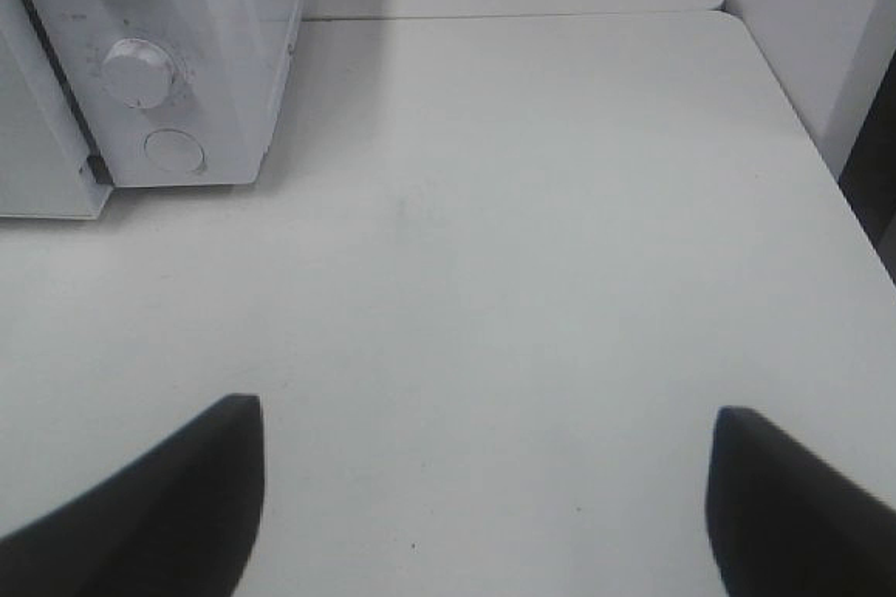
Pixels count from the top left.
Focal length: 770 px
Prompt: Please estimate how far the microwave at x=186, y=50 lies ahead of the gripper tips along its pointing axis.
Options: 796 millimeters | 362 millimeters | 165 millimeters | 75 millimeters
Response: 362 millimeters

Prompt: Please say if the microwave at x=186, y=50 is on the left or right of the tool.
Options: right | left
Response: left

